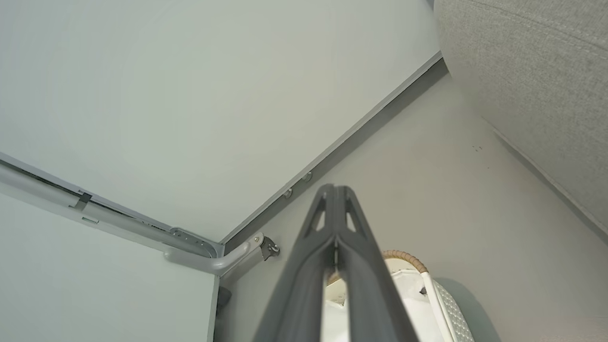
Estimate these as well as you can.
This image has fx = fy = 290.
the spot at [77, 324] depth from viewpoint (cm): 60.8
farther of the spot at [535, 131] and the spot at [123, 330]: spot at [123, 330]
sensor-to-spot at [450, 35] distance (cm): 34.3
